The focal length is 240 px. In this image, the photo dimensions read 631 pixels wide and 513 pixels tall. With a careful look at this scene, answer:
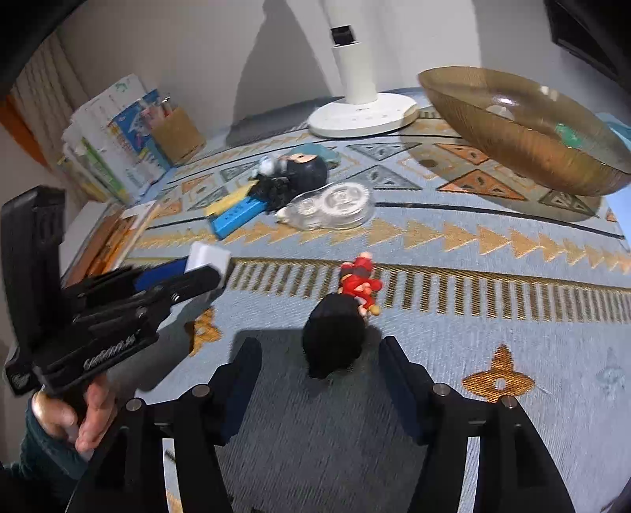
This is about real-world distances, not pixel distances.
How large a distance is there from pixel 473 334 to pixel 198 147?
1.934ft

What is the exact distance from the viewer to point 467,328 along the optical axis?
0.114m

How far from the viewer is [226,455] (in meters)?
0.112

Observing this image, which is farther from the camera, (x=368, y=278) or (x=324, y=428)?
(x=368, y=278)

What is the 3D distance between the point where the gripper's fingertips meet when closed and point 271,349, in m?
0.034

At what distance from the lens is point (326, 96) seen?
35.8cm

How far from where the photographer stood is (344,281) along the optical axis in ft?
0.460

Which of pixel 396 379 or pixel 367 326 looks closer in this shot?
pixel 396 379

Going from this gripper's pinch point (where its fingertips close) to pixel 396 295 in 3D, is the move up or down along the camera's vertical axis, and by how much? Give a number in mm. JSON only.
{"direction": "up", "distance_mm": 27}

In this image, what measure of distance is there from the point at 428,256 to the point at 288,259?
0.329 ft

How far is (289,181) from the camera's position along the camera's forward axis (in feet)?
0.638

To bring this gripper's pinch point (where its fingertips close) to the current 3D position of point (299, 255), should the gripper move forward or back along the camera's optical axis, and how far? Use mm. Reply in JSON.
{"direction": "forward", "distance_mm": 50}

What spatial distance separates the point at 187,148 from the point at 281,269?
0.464 meters

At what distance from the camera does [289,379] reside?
0.131 metres

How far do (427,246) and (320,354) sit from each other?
10.0 cm

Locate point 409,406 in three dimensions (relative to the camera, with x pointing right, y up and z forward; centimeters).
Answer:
(3.0, -4.2, 6.8)

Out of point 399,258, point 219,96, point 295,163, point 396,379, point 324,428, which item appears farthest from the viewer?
point 219,96

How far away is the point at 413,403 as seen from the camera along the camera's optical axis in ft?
0.215

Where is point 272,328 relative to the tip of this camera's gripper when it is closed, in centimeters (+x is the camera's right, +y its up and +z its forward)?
(-3.0, 0.5, 2.3)

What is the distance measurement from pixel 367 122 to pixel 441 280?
0.220 meters

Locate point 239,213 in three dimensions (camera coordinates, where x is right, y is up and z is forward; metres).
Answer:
(-0.074, 0.062, 0.217)

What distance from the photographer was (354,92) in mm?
276

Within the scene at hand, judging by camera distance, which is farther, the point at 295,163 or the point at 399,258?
the point at 295,163

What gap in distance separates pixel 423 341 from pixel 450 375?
0.025 meters

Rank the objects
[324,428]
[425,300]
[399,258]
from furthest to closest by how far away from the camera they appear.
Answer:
[399,258], [425,300], [324,428]

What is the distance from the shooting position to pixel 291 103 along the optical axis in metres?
0.386

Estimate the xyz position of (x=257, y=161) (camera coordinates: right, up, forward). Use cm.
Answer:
(-8.3, 16.3, 30.1)
